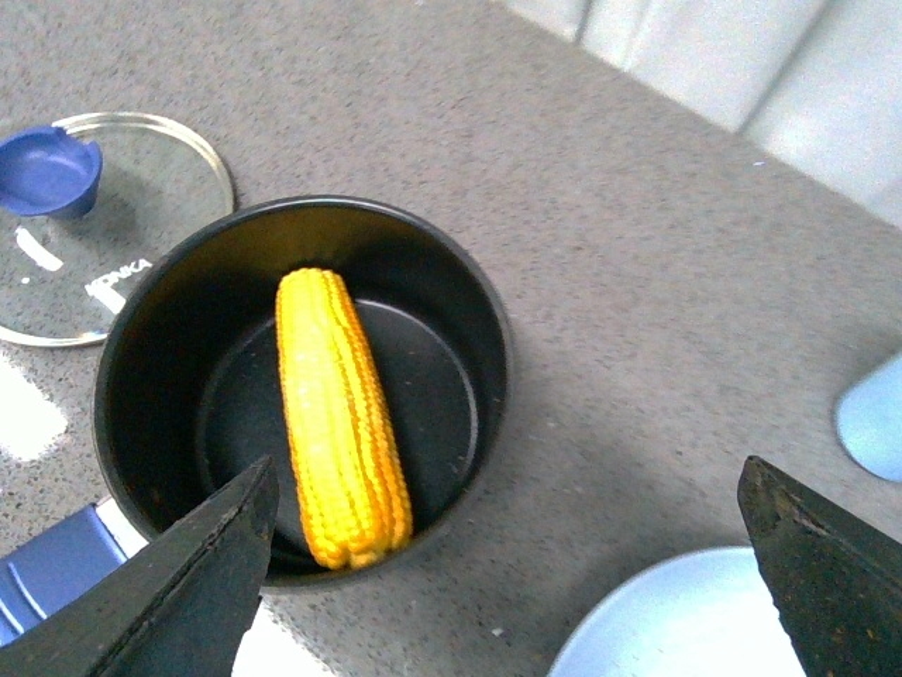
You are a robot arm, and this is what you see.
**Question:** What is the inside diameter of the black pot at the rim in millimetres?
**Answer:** 160

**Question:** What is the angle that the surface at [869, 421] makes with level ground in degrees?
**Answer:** 89

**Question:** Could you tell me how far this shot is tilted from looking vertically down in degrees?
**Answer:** 26

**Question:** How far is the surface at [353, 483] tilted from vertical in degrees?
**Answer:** 89

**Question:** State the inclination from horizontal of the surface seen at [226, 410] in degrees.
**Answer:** 0

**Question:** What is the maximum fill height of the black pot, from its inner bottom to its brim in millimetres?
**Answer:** 81

